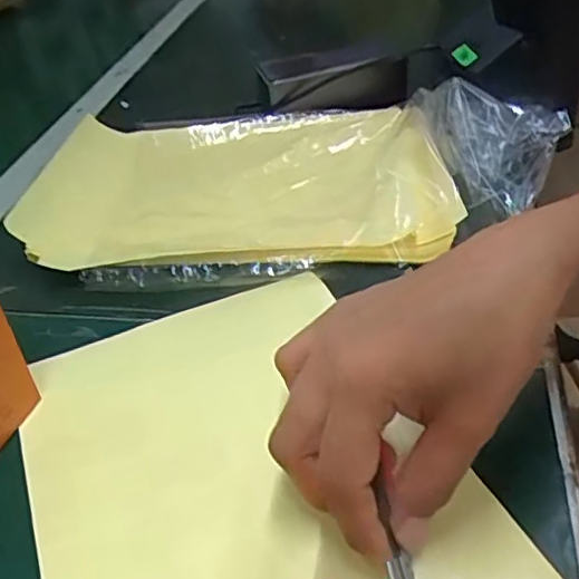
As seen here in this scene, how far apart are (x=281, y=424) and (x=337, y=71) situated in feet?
1.25

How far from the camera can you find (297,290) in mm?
420

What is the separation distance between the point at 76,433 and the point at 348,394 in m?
0.17

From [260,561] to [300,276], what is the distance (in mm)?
186

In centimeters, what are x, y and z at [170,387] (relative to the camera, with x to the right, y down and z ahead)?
(-6.5, 5.3, 36.4)

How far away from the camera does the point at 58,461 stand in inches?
13.20

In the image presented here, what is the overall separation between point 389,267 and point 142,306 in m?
0.16

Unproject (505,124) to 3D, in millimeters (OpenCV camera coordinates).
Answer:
(140, -107, 432)

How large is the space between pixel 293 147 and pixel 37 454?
1.030 ft

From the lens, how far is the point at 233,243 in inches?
17.39

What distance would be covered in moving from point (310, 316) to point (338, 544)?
15.5cm

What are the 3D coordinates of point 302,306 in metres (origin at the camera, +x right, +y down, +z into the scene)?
(0.008, 0.010, 0.411)

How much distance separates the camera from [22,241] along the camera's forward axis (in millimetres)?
441

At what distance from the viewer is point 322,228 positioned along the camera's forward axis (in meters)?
0.44

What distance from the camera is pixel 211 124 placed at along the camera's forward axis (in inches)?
22.44

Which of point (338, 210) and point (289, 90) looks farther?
point (289, 90)

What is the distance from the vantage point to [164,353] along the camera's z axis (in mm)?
384

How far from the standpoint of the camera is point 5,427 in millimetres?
341

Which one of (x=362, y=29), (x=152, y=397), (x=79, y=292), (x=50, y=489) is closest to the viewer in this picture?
(x=50, y=489)

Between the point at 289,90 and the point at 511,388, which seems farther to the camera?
the point at 289,90

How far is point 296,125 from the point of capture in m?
0.57

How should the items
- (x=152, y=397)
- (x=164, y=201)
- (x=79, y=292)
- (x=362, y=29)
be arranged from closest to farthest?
(x=152, y=397)
(x=79, y=292)
(x=164, y=201)
(x=362, y=29)

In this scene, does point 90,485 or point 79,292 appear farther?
point 79,292
